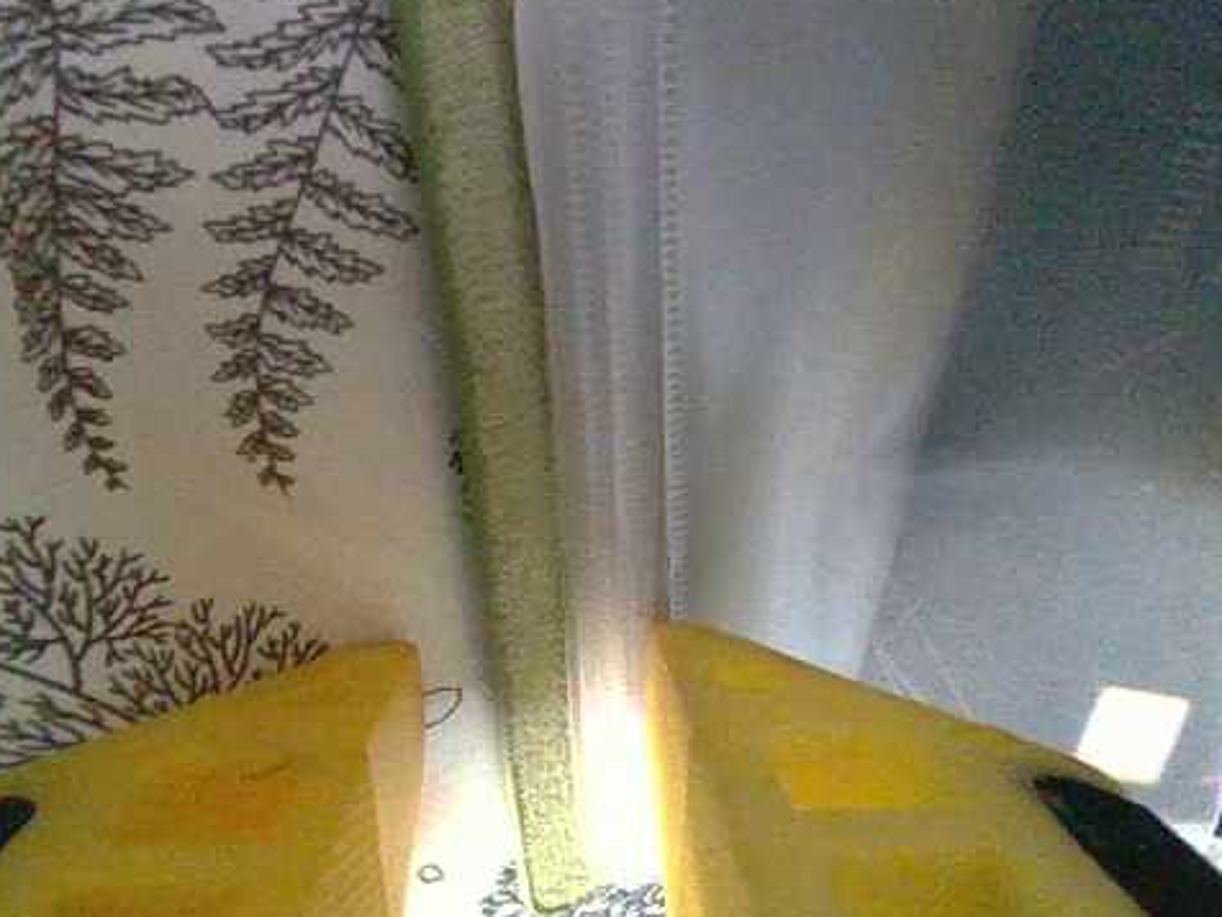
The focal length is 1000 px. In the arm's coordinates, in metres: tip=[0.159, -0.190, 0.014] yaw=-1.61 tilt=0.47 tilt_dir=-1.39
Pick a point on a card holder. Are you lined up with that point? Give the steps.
Card holder: pixel (447, 209)
Going straight down, the gripper lands at: (519, 662)
Offset right in the image ~ -0.006 m
Offset up in the image ~ 0.045 m
Image right, in the arm's axes = (cos(yaw), sin(yaw)) = (cos(-1.61), sin(-1.61)) = (-0.039, -0.999)
Image up, in the arm's axes = (-sin(yaw), cos(yaw)) = (0.999, -0.039)
Move = offset right * image right + offset up * image up = -0.006 * (-0.039, -0.999) + 0.045 * (0.999, -0.039) = (0.045, 0.004) m
New position = tip + move = (0.159, -0.190) + (0.045, 0.004) = (0.204, -0.186) m
Length of the move = sqrt(0.045**2 + 0.004**2) = 0.045 m
Lined up (within 0.02 m)? 0.045 >= 0.02, so no
